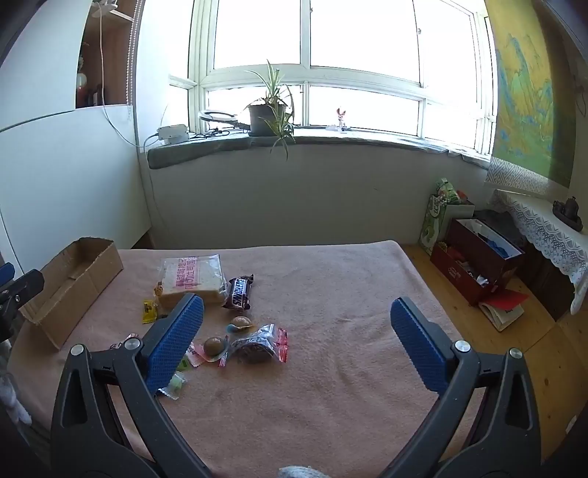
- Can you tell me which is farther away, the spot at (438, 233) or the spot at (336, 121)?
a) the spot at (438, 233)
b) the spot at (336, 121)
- b) the spot at (336, 121)
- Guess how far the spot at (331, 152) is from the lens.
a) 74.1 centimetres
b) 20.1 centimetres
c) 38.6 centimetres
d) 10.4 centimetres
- a) 74.1 centimetres
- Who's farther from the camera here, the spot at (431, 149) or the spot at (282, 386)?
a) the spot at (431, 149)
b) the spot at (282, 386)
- a) the spot at (431, 149)
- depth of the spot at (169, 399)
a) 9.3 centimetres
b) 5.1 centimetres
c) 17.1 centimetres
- c) 17.1 centimetres
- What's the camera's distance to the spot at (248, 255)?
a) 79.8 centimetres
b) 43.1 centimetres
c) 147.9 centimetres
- b) 43.1 centimetres
